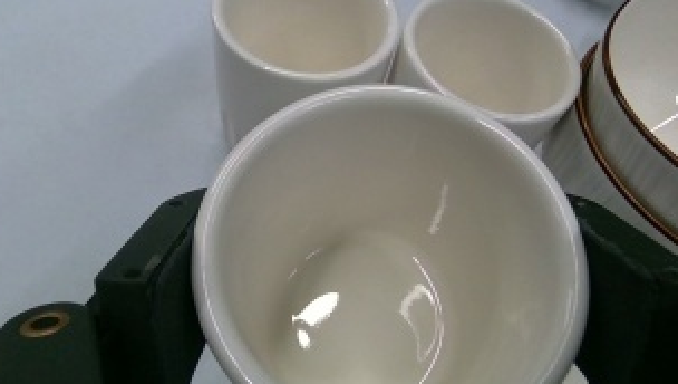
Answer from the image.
For the point at (45, 108) and the point at (645, 41), how much farther from the camera is the first?
31 millimetres
Could you estimate how far the point at (282, 94) is from the camera?
155 millimetres
How far does the point at (395, 77) lie from the point of view of this shot?
171 millimetres
I need the actual distance from the point at (45, 108) to the point at (645, 41), not the on-screen one.
242 millimetres
What depth would a depth sensor at the camera report for the point at (440, 61)?
198 millimetres
How far from the point at (97, 114) is the point at (30, 132)?
27 millimetres
dist the point at (282, 94) to the point at (440, 61)?
77 millimetres
Please tell me the depth of the point at (30, 132) as seen from the camera.
201 millimetres
